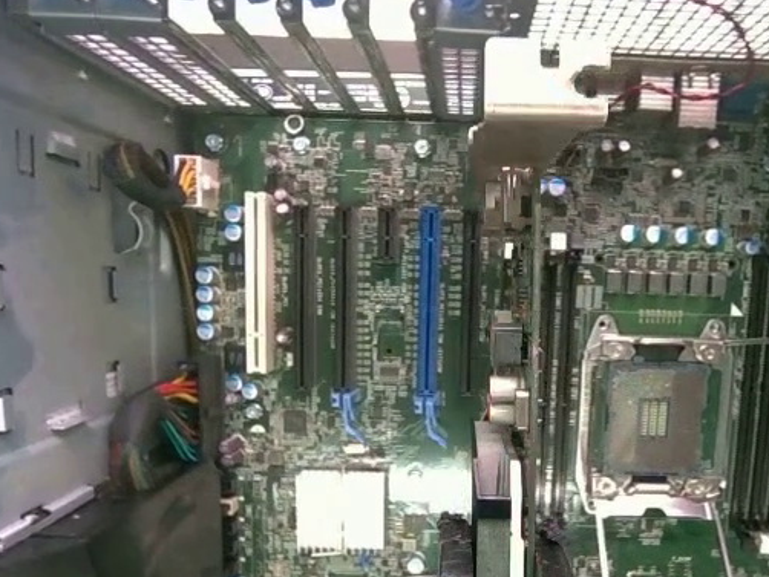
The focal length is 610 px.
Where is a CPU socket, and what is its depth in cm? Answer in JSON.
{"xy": [654, 418], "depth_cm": 30.8}
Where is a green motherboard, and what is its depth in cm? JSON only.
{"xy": [373, 334], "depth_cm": 30.2}
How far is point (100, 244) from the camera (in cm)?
23.3
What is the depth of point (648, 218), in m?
0.296
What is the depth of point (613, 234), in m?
0.297
